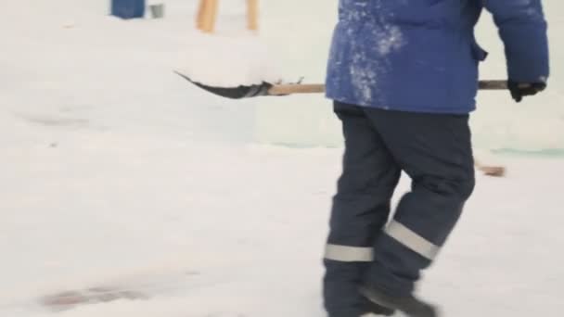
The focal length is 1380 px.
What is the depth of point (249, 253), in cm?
556.0
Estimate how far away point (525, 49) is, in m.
4.39
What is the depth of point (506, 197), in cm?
649.6
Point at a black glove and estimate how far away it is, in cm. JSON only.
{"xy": [524, 89], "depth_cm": 449.7}
